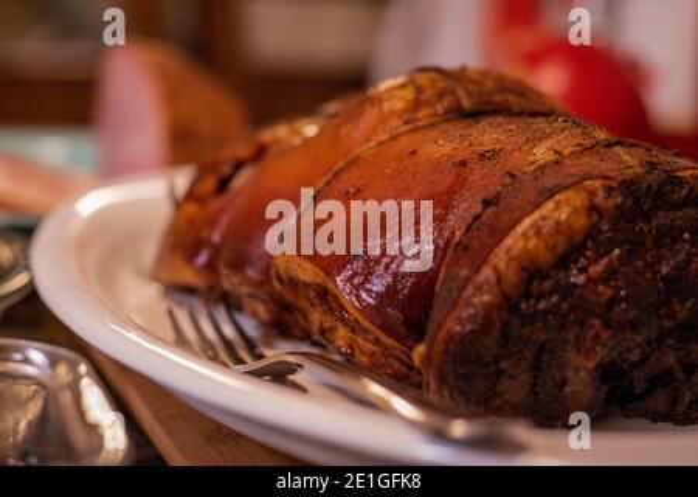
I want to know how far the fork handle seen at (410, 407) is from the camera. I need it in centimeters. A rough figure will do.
60
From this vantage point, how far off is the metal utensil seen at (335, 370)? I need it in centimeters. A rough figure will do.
65
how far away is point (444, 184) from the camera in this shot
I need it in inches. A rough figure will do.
26
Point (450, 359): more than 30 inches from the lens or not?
No
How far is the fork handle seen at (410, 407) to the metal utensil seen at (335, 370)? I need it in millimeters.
58
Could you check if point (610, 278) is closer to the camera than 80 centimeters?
Yes
